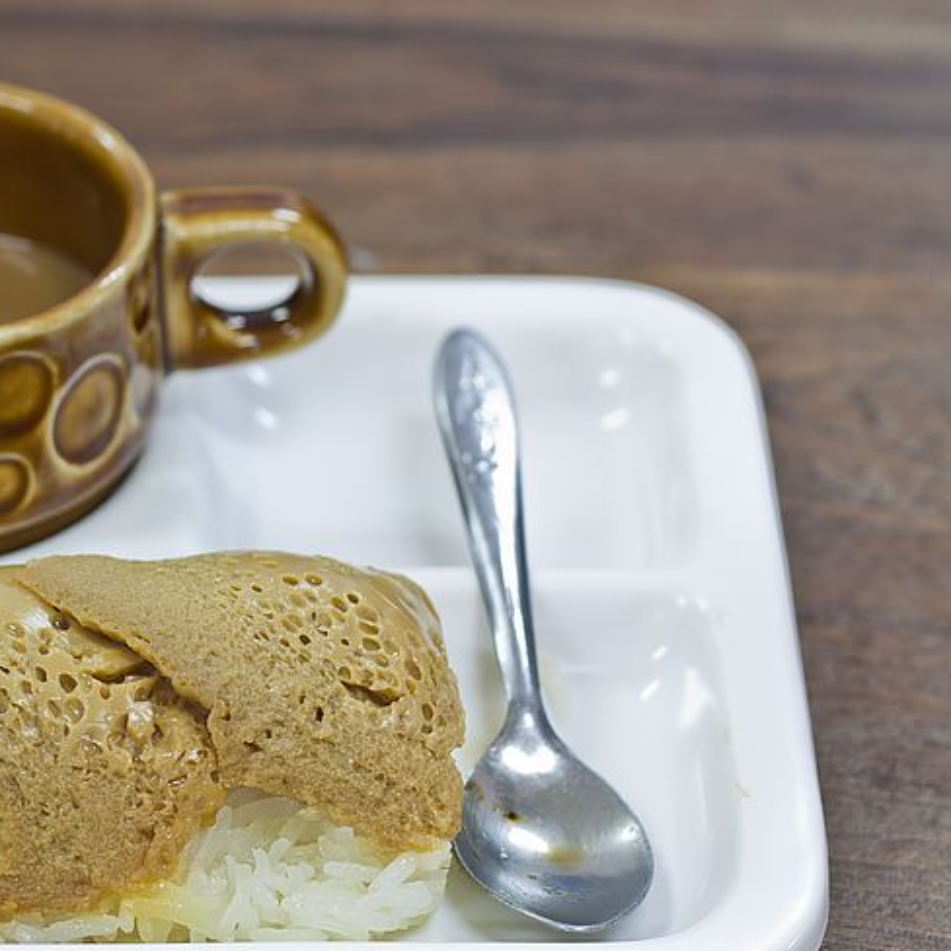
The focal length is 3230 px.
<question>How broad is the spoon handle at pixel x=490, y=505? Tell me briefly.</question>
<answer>The estimated width of the spoon handle at pixel x=490, y=505 is 1.1 cm.</answer>
